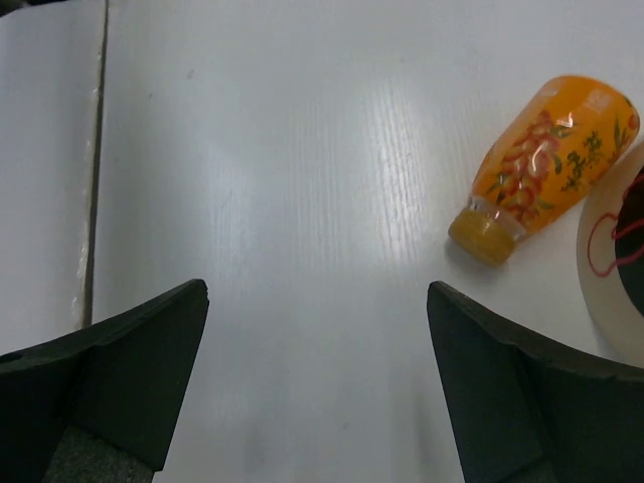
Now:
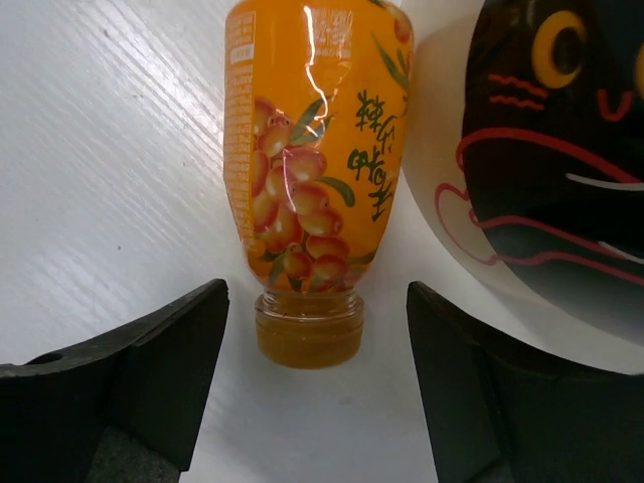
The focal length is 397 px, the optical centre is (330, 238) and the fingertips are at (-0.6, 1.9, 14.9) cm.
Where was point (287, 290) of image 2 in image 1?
[492, 202]
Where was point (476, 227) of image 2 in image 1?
[611, 240]
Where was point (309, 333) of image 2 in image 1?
[490, 227]
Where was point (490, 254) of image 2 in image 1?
[610, 263]
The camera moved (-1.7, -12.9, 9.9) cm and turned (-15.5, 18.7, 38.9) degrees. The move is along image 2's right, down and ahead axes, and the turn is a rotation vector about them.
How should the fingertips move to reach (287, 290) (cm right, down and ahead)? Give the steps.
Match in image 1: (492, 202)
Lens distortion: small
With the camera's turn undone = (492, 202) rotated by (15.5, -18.7, -38.9) degrees = (276, 45)
Parallax in y = 45 − 290 = -245 px
Pixels from centre = 45 − 238 = -193 px
Depth = (focal length × move down − pixels from centre × move ahead) ÷ parallax = (397 × (-12.9) − (-193) × 9.9) ÷ (-245) = (-5121.3 − (-1910.7)) ÷ (-245) = -3210.6 ÷ (-245) = 13.1 cm
Right of the camera = (x − centre x) × depth ÷ focal length = (287 − 330) × 13.1 ÷ 397 = -1.4 cm
Down from the camera = (y − centre y) × depth ÷ focal length = (290 − 238) × 13.1 ÷ 397 = 1.7 cm
From the fingertips = (right, down, depth) − fingertips = (-1.4, 1.7, 13.1) − (-0.6, 1.9, 14.9) = (-0.8, -0.2, -1.8) cm
Between the fingers? maybe
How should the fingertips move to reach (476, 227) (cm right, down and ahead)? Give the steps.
Match in image 1: (611, 240)
Lens distortion: small
With the camera's turn undone = (611, 240) rotated by (15.5, -18.7, -38.9) degrees = (383, 16)
Parallax in y = 16 − 227 = -211 px
Pixels from centre = 16 − 238 = -222 px
Depth = (focal length × move down − pixels from centre × move ahead) ÷ parallax = (397 × (-12.9) − (-222) × 9.9) ÷ (-211) = (-5121.3 − (-2197.8)) ÷ (-211) = -2923.5 ÷ (-211) = 13.9 cm
Right of the camera = (x − centre x) × depth ÷ focal length = (476 − 330) × 13.9 ÷ 397 = 5.1 cm
Down from the camera = (y − centre y) × depth ÷ focal length = (227 − 238) × 13.9 ÷ 397 = -0.4 cm
From the fingertips = (right, down, depth) − fingertips = (5.1, -0.4, 13.9) − (-0.6, 1.9, 14.9) = (5.7, -2.3, -1.0) cm
Between the fingers? no
